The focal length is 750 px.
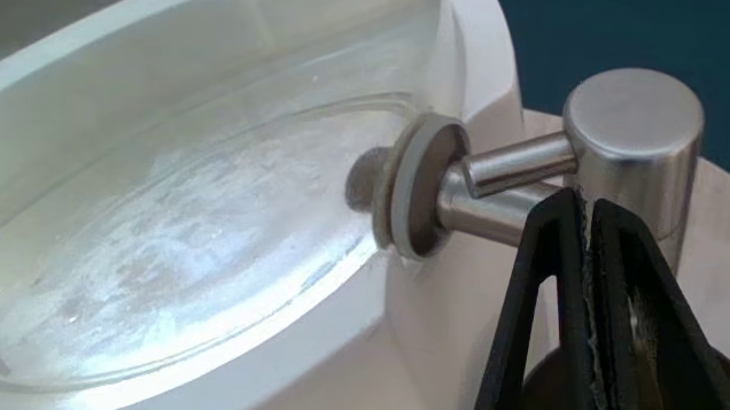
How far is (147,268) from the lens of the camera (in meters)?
0.153

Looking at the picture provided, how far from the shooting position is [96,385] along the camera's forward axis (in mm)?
156

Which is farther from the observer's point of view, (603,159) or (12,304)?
(12,304)

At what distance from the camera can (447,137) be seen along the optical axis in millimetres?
158

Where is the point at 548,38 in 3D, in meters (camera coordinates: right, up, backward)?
(0.266, 0.242, -1.067)

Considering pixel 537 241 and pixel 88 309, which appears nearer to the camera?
pixel 537 241

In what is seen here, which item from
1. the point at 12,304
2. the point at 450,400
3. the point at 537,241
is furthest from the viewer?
the point at 450,400

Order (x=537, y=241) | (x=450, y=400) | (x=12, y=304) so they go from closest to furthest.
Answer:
(x=537, y=241) → (x=12, y=304) → (x=450, y=400)

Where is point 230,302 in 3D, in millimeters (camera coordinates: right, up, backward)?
(-26, -20, -157)

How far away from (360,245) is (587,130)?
61 millimetres

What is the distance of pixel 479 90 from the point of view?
182 millimetres

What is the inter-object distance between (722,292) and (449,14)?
0.934 feet

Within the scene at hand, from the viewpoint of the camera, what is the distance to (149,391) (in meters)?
0.154

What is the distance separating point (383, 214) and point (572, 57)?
37.09 inches

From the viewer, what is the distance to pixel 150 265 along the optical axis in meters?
0.153

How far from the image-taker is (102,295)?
0.501 feet

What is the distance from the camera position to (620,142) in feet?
0.385

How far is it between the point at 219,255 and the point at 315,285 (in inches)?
0.78

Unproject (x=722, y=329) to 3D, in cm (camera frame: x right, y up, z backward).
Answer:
(19.3, -6.7, -37.5)

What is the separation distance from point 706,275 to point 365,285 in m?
0.309

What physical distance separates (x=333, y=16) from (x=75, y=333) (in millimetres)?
79

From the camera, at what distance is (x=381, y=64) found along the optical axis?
0.165 m

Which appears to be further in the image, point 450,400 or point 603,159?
point 450,400
